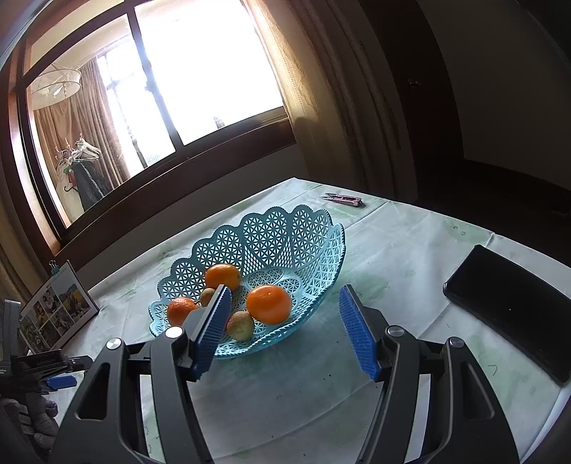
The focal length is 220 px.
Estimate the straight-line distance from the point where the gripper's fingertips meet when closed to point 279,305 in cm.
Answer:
5.9

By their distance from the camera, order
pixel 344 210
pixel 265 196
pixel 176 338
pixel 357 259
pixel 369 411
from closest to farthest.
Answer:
pixel 176 338
pixel 369 411
pixel 357 259
pixel 344 210
pixel 265 196

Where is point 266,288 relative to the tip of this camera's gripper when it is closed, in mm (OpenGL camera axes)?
(-16, -12, -64)

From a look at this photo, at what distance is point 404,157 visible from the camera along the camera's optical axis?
1135mm

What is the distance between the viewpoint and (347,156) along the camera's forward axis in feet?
2.49

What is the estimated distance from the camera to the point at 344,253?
6.25 inches

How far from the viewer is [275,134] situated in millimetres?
808

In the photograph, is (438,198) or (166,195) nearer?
(166,195)

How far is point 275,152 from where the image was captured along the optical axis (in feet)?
2.71

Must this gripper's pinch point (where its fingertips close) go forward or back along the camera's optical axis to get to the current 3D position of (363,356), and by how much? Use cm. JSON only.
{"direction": "back", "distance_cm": 5.5}

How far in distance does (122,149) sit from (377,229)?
3.104ft

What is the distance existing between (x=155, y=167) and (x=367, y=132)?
34.27 inches

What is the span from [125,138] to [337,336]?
0.98 m

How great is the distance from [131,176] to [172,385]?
94.5 centimetres

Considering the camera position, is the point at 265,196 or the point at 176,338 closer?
the point at 176,338

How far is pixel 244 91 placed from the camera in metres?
0.81

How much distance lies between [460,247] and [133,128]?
1.04m

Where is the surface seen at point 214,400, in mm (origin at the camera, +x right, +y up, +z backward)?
(-58, -141, -140)

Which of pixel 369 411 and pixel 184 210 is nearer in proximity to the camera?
pixel 369 411

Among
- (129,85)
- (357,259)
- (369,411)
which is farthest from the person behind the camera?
(129,85)

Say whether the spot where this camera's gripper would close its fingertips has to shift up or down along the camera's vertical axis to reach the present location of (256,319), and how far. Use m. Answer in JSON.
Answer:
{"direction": "down", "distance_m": 0.042}

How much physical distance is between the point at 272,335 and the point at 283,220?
0.18 metres

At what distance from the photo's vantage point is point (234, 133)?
83.6 cm

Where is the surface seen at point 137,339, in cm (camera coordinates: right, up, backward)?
(-20.9, -15.1, -23.8)

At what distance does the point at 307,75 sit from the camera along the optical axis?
0.65 metres

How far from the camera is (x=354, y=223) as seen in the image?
29.7cm

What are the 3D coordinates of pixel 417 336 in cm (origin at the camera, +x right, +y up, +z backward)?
(10.1, -7.7, -12.9)
